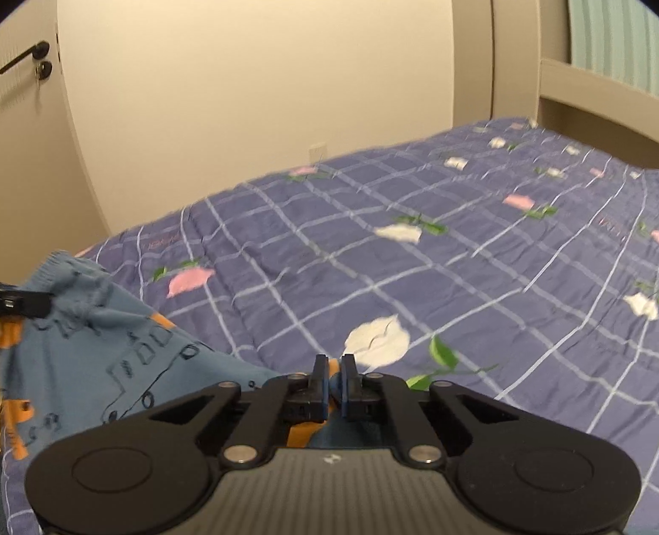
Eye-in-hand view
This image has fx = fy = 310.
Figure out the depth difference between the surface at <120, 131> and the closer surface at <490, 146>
Around 0.252 meters deeper.
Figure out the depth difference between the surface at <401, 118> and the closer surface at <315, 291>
Around 1.201 meters deeper.
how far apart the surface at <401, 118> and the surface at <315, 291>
Just about 1.483 meters.
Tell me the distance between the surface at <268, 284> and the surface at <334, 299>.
Roughly 0.065 meters.
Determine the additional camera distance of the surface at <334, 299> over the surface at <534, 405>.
Depth difference is 0.092 meters.
